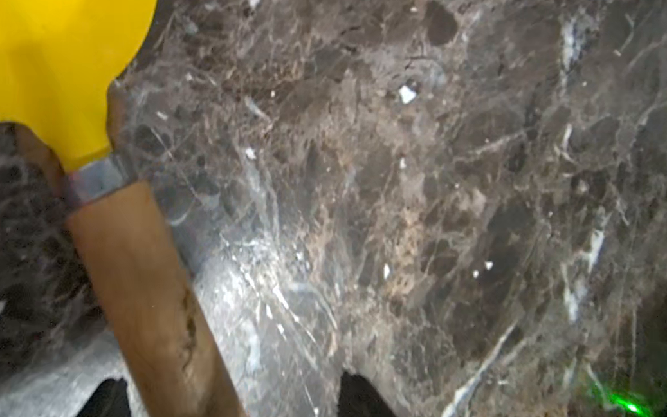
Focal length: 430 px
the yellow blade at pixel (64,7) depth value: 0.092 m
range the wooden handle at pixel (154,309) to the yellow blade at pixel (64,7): 0.074 m
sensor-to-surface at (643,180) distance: 0.271 m
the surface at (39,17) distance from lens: 0.089 m
